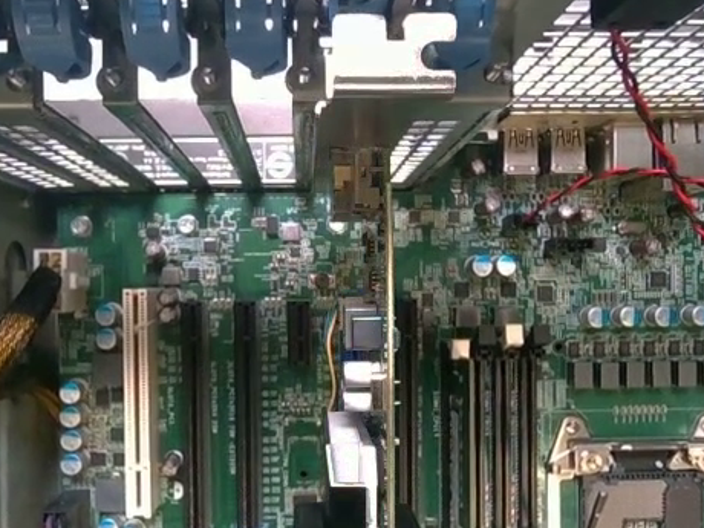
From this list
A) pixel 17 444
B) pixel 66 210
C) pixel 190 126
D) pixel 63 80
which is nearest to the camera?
pixel 63 80

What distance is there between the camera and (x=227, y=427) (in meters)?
0.231

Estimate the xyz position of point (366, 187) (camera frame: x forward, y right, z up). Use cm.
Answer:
(17.5, 0.4, 2.2)

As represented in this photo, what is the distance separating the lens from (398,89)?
5.01 inches

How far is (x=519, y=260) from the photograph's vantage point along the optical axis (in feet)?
0.804

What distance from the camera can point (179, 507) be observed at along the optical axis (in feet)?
0.748

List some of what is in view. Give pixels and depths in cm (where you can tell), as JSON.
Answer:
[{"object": "motherboard", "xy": [218, 227], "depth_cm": 23.5}, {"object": "gpu", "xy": [375, 366]}]

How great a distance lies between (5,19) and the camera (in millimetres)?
121

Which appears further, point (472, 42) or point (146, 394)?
point (146, 394)

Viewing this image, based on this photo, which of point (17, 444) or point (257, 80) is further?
point (17, 444)

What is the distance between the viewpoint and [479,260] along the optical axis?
0.774ft

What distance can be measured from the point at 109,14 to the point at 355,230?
0.134m

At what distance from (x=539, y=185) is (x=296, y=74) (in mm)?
146

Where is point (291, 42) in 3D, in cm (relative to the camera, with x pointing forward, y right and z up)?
(12.8, -1.3, 4.6)

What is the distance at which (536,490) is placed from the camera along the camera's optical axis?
0.783ft

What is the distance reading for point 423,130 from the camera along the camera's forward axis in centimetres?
15.7

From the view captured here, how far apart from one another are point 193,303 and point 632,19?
6.53 inches

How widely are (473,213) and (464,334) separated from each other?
48 mm
